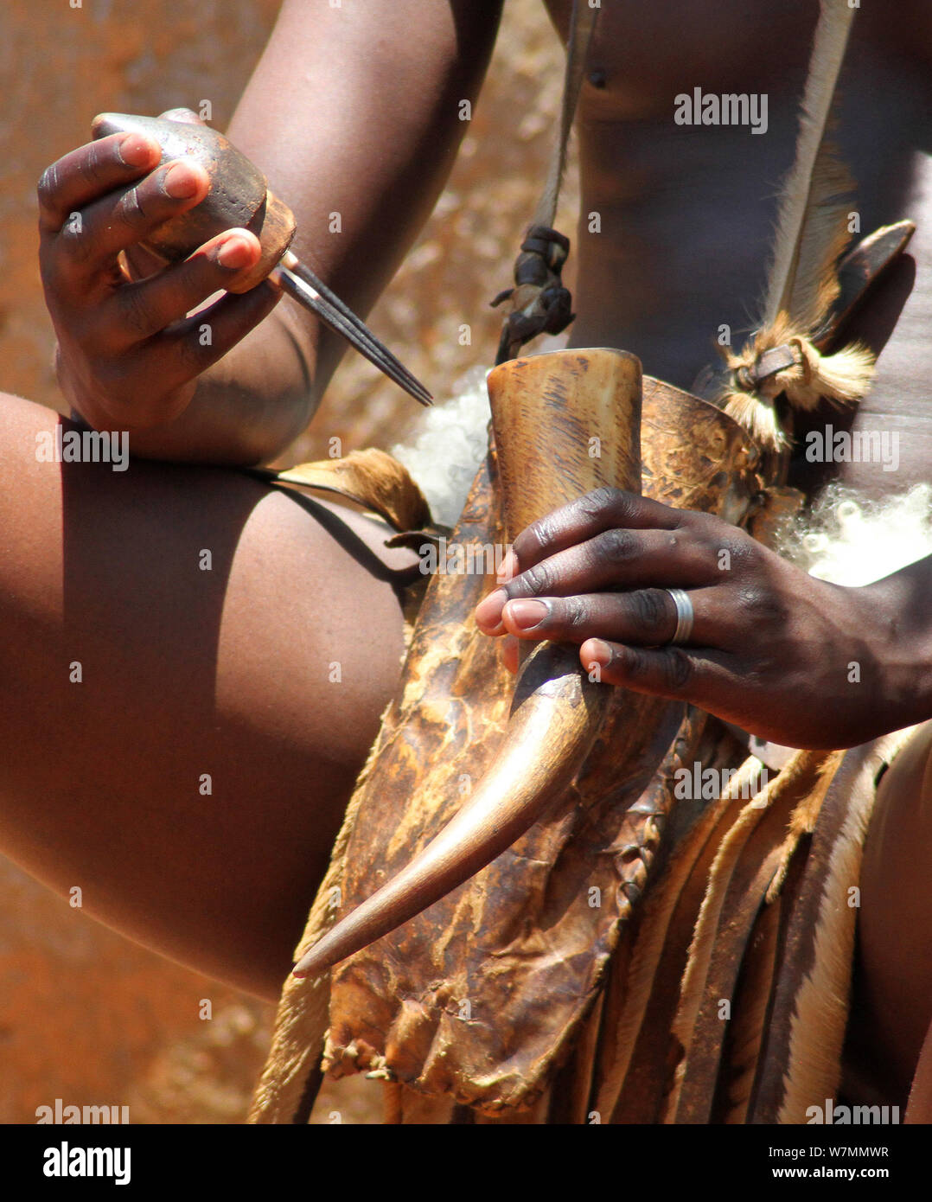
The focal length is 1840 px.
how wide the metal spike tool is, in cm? 4 cm.
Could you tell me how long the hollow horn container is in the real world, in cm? 21 cm.
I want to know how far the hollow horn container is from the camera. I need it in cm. 59 cm.
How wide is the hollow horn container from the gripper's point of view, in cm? 5 cm.
